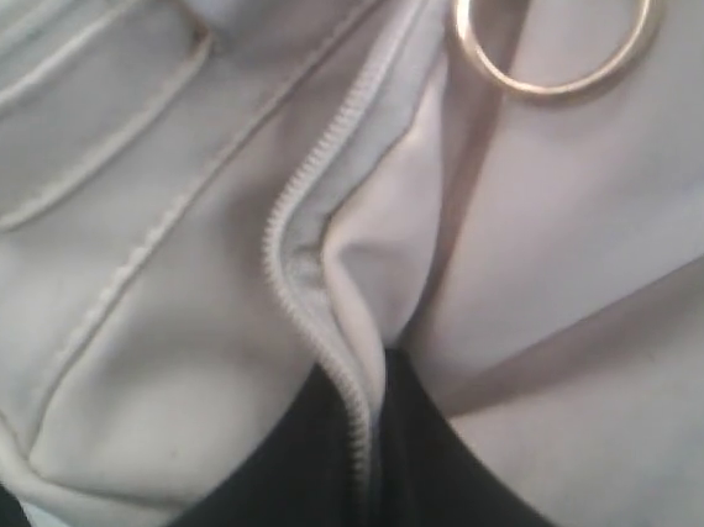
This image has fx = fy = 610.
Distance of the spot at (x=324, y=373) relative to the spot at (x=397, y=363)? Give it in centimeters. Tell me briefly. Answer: Close to 1.5 cm.
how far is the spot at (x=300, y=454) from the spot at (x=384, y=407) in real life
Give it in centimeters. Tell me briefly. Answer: Straight line: 1.9 cm.
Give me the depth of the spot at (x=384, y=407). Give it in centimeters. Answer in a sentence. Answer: It's about 9.5 cm away.
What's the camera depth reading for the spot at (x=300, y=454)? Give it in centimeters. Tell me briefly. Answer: About 8.1 cm from the camera.
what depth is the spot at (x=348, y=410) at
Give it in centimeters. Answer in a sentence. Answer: I'd estimate 9.4 cm.
